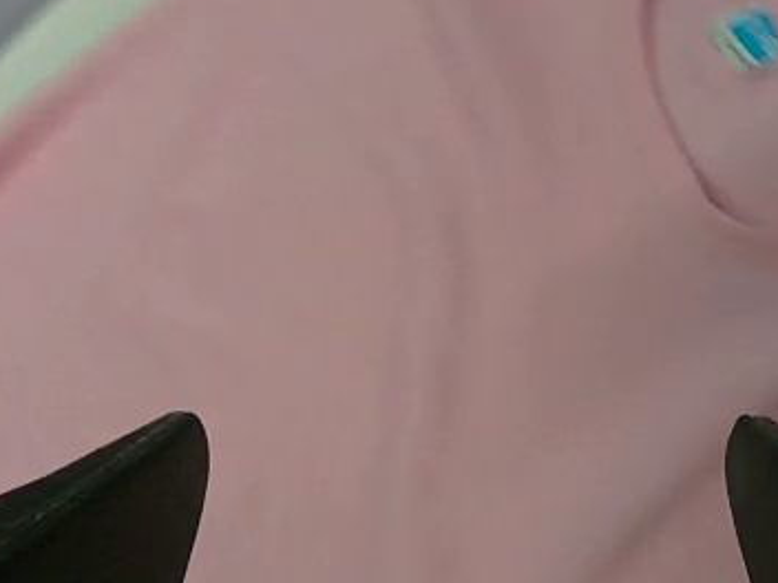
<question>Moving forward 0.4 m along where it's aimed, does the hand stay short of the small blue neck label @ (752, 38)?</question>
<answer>Nope</answer>
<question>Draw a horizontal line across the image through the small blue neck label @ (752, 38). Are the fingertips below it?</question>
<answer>Yep.</answer>
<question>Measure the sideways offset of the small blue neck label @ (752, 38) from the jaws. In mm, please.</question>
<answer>Roughly 107 mm to the right for the small blue neck label @ (752, 38).</answer>
